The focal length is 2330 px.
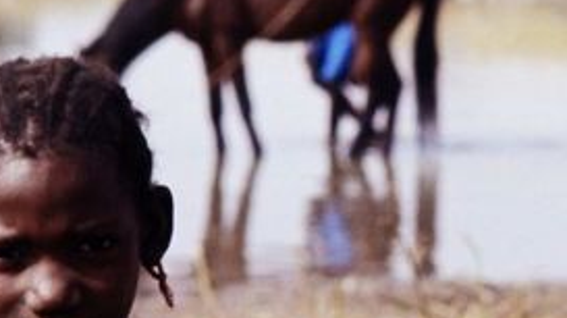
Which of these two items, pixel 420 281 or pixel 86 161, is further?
pixel 420 281

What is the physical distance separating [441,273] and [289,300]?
3.46 feet

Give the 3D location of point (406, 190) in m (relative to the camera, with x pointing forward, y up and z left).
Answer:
(12.27, -0.16, -0.65)

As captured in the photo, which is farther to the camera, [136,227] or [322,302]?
[322,302]

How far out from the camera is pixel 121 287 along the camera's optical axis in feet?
8.05

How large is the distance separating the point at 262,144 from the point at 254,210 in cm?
287

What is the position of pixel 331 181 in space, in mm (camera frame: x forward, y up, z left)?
(12492, -122, -256)

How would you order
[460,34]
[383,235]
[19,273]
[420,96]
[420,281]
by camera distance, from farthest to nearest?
[460,34], [420,96], [383,235], [420,281], [19,273]

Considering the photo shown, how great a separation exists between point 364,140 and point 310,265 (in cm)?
376

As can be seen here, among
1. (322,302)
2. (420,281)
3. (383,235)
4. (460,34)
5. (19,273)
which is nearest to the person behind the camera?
(19,273)

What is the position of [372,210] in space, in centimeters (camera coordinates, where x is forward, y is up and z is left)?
(1151, -26, -44)

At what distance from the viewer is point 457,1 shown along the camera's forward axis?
2760 centimetres

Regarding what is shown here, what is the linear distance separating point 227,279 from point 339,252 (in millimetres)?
870

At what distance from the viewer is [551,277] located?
9256mm

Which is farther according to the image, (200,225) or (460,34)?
(460,34)

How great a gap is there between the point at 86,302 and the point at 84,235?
0.07m

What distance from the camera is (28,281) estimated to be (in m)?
2.44

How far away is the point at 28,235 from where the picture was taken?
8.01 ft

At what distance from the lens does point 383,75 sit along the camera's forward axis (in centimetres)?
1392

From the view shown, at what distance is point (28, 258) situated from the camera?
2451 millimetres

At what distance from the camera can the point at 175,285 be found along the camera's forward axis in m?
9.26

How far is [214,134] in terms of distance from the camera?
13.5m

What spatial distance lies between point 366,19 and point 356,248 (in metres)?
4.08
